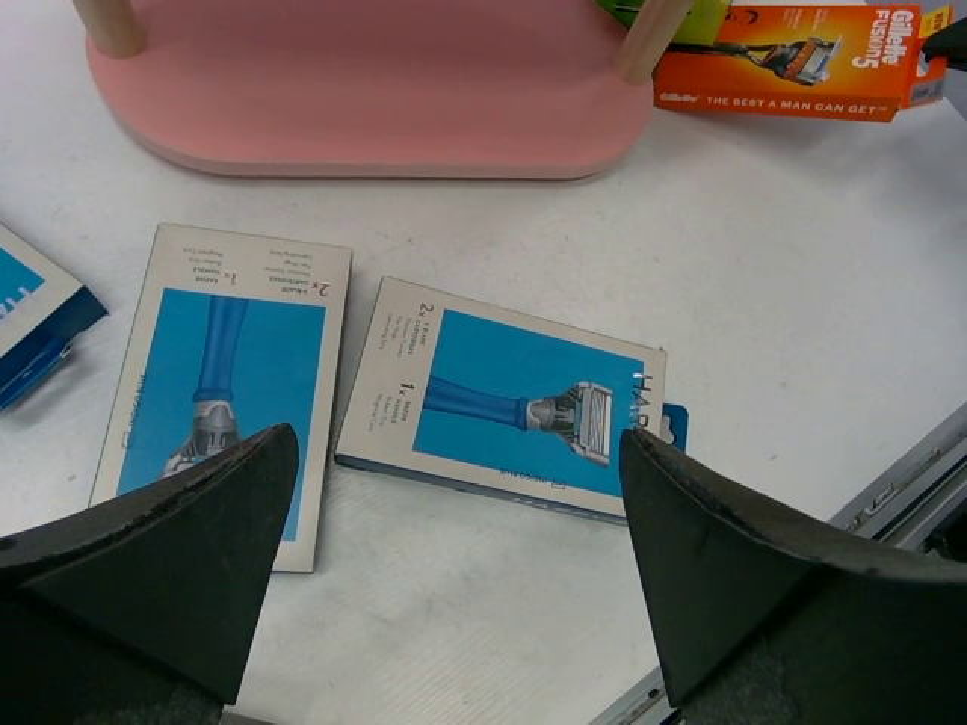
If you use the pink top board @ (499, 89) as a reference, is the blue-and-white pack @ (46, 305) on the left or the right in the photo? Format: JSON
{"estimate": "left"}
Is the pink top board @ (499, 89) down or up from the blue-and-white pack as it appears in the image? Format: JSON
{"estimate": "up"}
